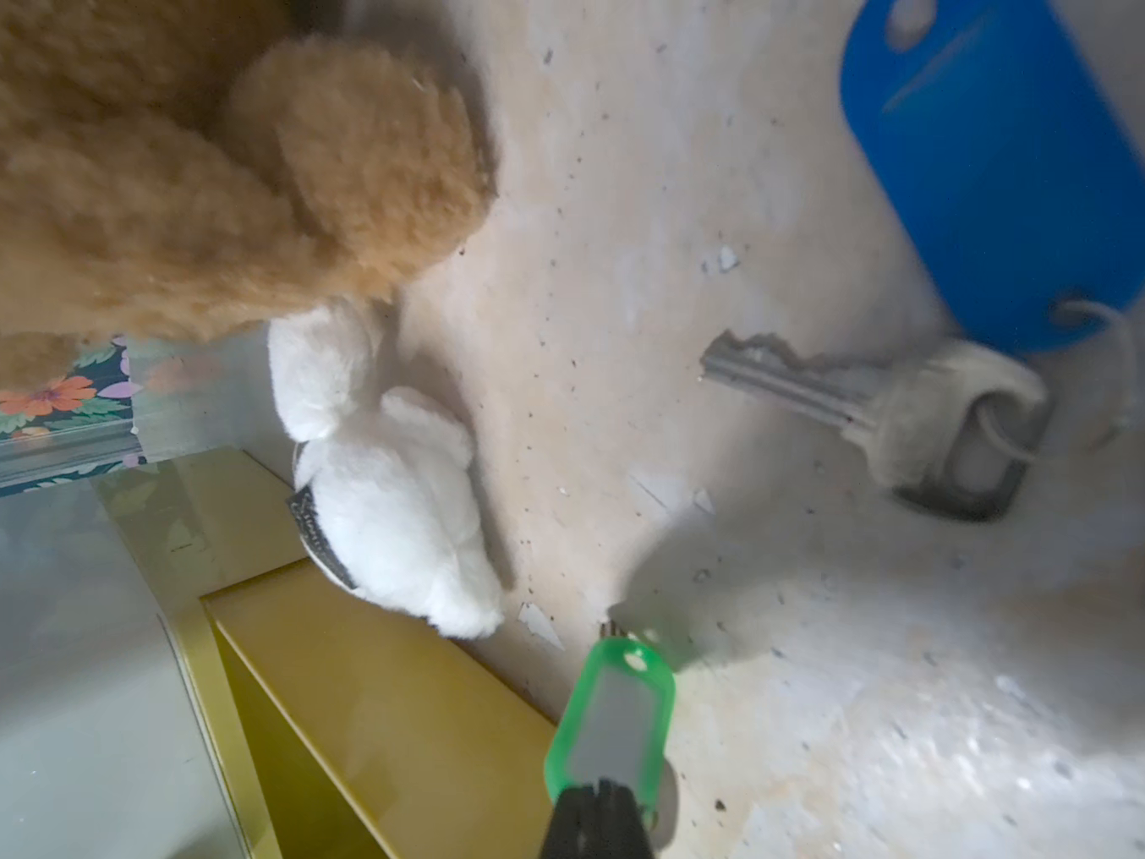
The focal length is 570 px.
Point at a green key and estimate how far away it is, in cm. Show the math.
Location: (611, 711)
Opposite edges: (566, 708), (666, 737)
Apparent span = sqrt((666 - 566)^2 + (737 - 708)^2) = 104 px
Physical span: about 2.1 cm
Depth = focal length * physical span / apparent span = 570 * 2.1 / 104 = 11.5 cm
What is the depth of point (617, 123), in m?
0.107
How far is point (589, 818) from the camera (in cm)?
8.5
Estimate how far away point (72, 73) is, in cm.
9.0
